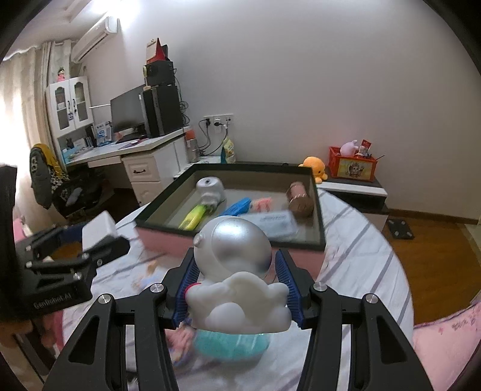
Who is nearer to the camera, the astronaut figurine at (x=233, y=253) or the copper cylinder?
the astronaut figurine

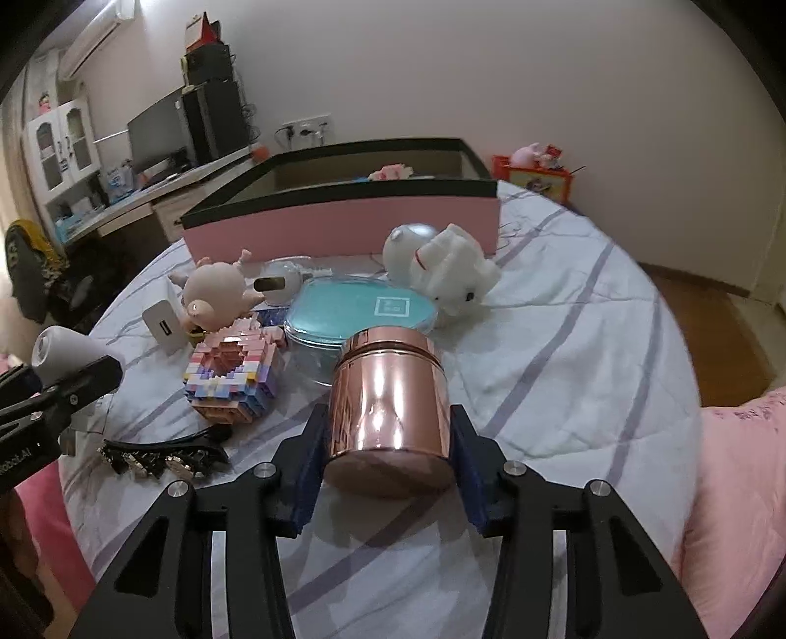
Who is nearer to the camera, the shiny copper canister or the teal dish?
the shiny copper canister

